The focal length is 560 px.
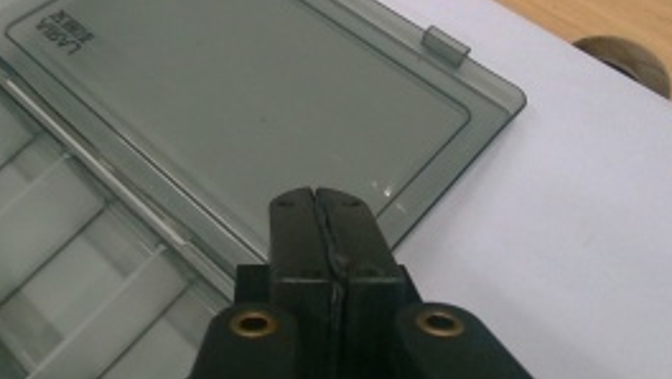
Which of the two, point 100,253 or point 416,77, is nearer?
point 100,253

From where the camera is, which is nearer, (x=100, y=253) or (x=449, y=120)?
(x=100, y=253)

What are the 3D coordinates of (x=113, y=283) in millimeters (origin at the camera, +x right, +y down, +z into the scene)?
(-83, 35, 199)

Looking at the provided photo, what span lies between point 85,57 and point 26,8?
47 millimetres

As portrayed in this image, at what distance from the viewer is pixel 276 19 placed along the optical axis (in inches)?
9.98

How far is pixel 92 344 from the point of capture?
163 millimetres

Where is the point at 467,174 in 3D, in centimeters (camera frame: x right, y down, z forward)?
(5.1, -0.6, 22.5)

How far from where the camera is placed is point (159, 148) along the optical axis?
0.729ft

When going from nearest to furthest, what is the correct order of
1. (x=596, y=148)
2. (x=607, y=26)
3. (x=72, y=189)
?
(x=72, y=189)
(x=596, y=148)
(x=607, y=26)

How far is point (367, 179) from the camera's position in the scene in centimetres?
22.2

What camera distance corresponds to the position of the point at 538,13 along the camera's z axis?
0.939ft

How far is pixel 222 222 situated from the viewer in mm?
210

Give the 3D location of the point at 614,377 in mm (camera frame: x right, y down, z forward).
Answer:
(92, 63, 196)

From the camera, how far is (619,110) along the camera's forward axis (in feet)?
0.787

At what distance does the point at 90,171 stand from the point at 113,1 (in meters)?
0.124

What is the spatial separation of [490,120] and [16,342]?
0.663 feet

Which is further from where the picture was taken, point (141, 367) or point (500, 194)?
point (500, 194)

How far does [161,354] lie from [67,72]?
136 millimetres

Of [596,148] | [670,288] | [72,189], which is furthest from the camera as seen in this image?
[596,148]

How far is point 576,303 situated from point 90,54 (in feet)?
0.737

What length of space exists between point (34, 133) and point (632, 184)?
0.788ft

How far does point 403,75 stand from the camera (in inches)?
9.57

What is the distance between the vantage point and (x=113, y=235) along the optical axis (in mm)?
206
